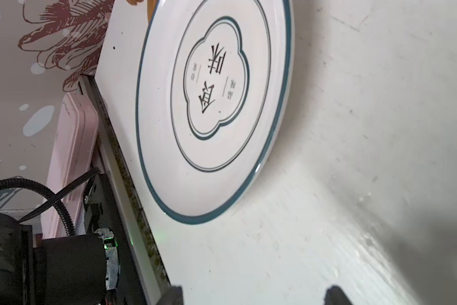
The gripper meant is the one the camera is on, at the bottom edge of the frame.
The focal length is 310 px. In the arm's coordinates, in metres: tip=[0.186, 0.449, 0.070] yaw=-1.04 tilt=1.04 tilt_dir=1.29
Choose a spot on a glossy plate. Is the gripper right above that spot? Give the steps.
Glossy plate: at (213, 80)
Where the gripper would land: (346, 271)
Gap right in the picture: about -0.092 m
Gap up in the picture: about 0.103 m
Picture right, in the arm's axes = (cos(yaw), sin(yaw)) = (cos(-1.04), sin(-1.04)) = (0.506, -0.862)
Picture up, in the arm's axes = (-sin(yaw), cos(yaw)) = (0.862, 0.506)
Move = gap right * picture right + gap up * picture up = -0.092 * (0.506, -0.862) + 0.103 * (0.862, 0.506) = (0.042, 0.131) m
New position = tip + move = (0.186, 0.449) + (0.042, 0.131) = (0.228, 0.580) m
Length of the move = sqrt(0.042^2 + 0.131^2) = 0.138 m
Lined up (within 0.02 m)? 0.138 >= 0.02, so no
